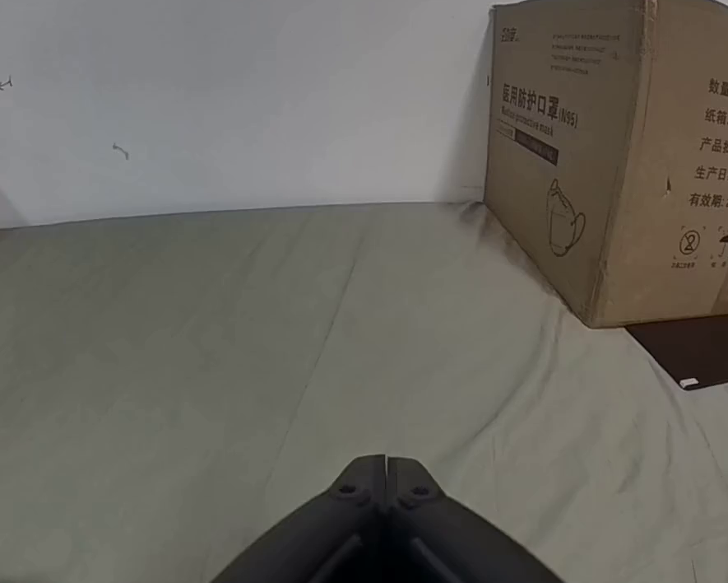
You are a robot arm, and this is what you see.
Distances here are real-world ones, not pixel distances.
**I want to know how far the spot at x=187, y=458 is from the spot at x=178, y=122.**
86.2 cm

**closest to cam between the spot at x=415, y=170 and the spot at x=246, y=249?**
the spot at x=246, y=249

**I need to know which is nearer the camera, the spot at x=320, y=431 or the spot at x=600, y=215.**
the spot at x=320, y=431

